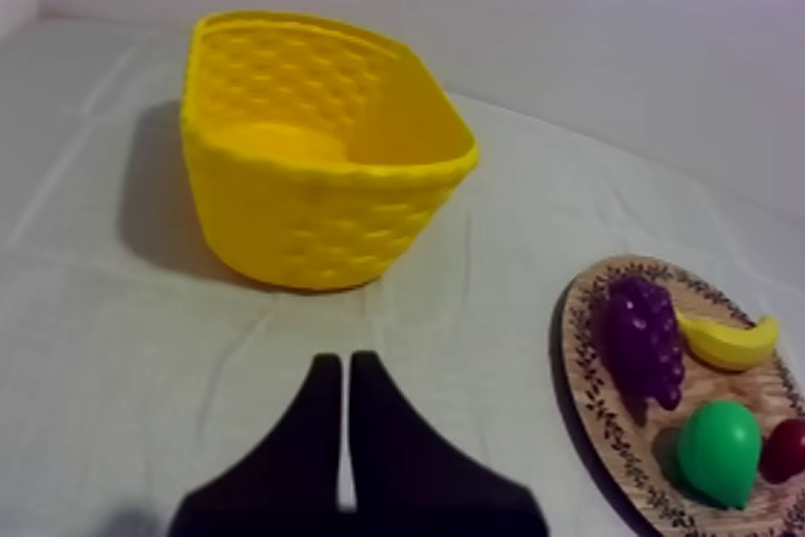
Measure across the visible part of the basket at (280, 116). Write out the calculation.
Real span ≈ 17.1 cm
Edges: (183, 135), (465, 174)
Apparent span = √((465 - 183)² + (174 - 135)²) = 285 px
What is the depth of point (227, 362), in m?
0.322
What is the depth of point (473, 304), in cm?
41.5
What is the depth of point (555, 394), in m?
0.365
